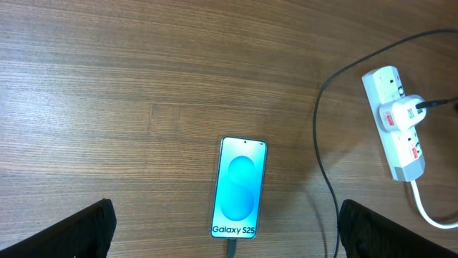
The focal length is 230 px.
Operator check: the white adapter at pixel (391, 108) left or right of TCP? right
Is the phone at pixel (244, 151) leftwards compared to the claw? Return a boolean. false
find the forward offset of the white adapter at pixel (391, 108) from the fingertips along the gripper's axis
(in cm) Round it. Don't use digits. twenty-seven centimetres
